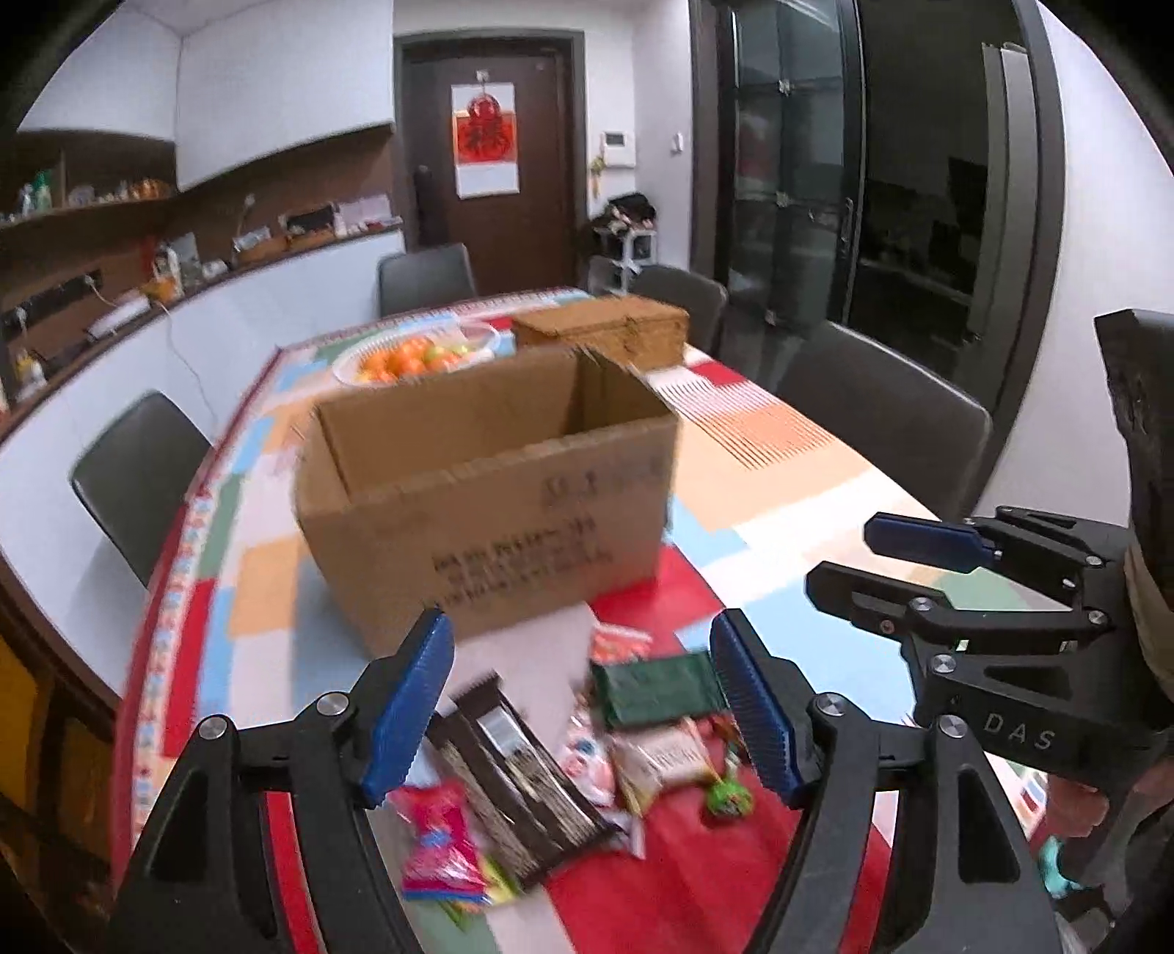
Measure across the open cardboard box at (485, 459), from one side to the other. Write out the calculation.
Actual size ≈ 19.8 cm
Edges: (464, 369), (523, 621)
Size in pixels = √((523 − 464)² + (621 − 369)²) = 259 px
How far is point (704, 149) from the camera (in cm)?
146.1
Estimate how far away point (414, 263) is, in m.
1.50
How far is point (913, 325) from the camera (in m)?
2.17
